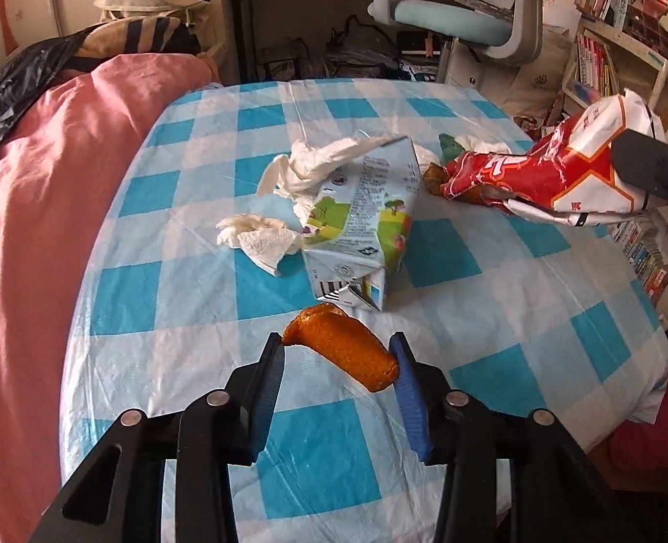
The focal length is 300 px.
I'd like the distance from the camera to pixel column 482, row 297.
18 cm
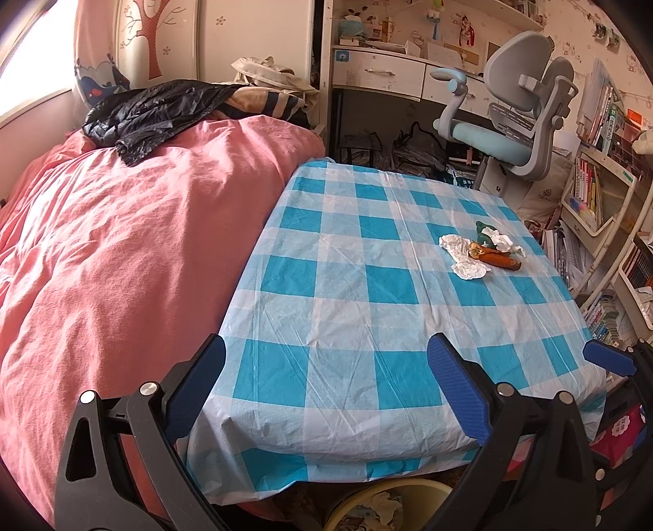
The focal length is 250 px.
I'd like the distance from the camera to pixel column 187, row 376.
7 cm
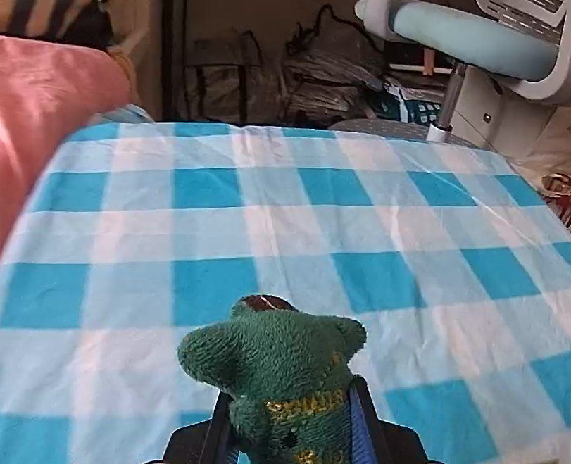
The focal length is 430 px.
I'd like the distance from the camera to pixel column 443, row 450.
19 cm
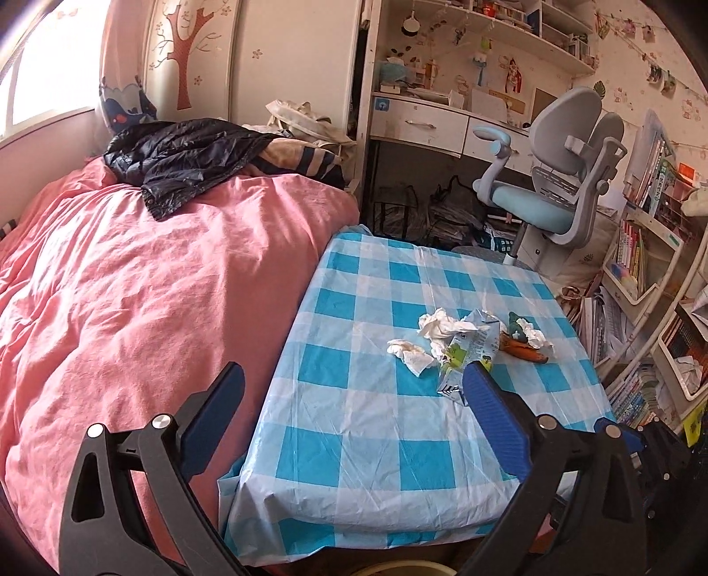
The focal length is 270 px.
I'd like the distance from the camera to pixel column 434, row 160.
150 cm
